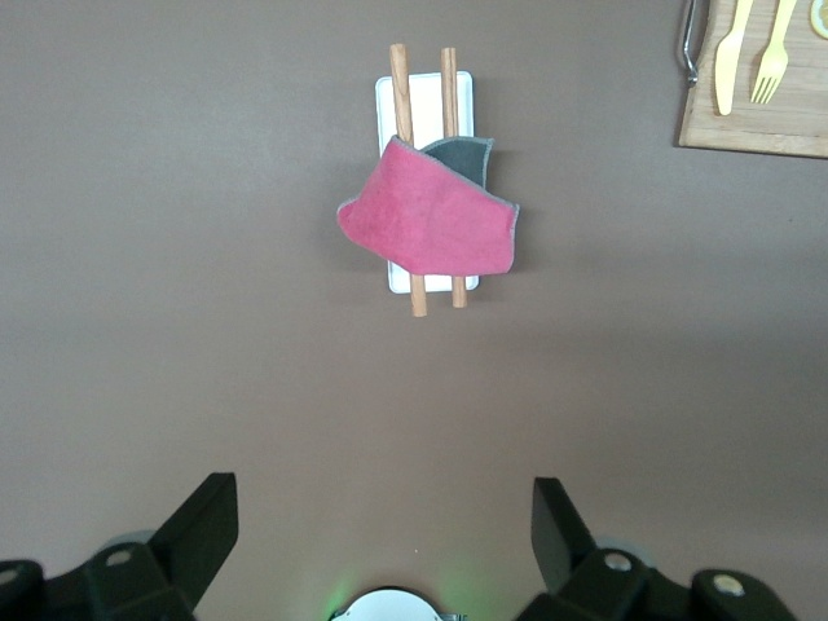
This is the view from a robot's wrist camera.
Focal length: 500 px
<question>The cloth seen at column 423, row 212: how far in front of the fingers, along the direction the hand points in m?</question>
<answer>0.305</answer>
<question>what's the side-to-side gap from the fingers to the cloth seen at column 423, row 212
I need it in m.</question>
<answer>0.015 right</answer>
